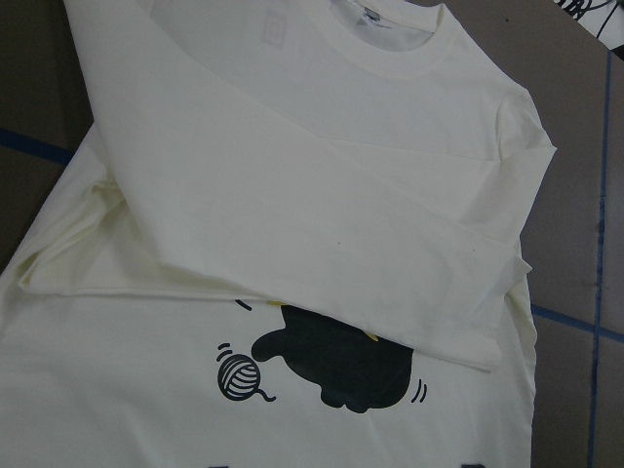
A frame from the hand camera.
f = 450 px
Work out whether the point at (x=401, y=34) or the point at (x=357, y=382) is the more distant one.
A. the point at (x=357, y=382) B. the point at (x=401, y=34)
B.
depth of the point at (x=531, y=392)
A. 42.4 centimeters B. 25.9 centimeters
A.
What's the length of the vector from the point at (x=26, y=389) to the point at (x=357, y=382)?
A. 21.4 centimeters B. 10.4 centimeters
A.
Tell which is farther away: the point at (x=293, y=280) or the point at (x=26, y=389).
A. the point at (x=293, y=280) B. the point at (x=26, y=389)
A.
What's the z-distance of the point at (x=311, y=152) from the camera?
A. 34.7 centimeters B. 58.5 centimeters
A.
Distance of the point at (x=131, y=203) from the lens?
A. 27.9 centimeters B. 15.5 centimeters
A.
